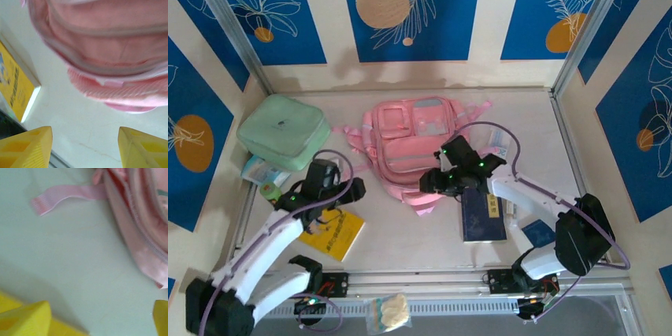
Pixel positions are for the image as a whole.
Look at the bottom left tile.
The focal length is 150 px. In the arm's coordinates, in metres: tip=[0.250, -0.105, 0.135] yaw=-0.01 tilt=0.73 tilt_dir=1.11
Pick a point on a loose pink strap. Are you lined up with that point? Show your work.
Loose pink strap: pixel (65, 196)
Where the gripper would land if lowered vertically: (71, 292)
Gap right in the picture ≈ -0.014 m
Gap up in the picture ≈ 0.138 m
Picture right, in the arm's axes = (cos(yaw), sin(yaw)) = (cos(-0.01), sin(-0.01)) = (1.000, -0.010)
Picture up, in the arm's axes = (-sin(yaw), cos(yaw)) = (0.010, 1.000)
Move = gap right × picture right + gap up × picture up = -0.014 × (1.000, -0.010) + 0.138 × (0.010, 1.000) = (-0.013, 0.138) m
New position = tip + move = (0.250, -0.105) + (-0.013, 0.138) = (0.237, 0.033) m
Length of the move = √((-0.013)² + 0.138²) = 0.139 m
Lined up (within 0.02 m)? 0.139 ≥ 0.02, so no
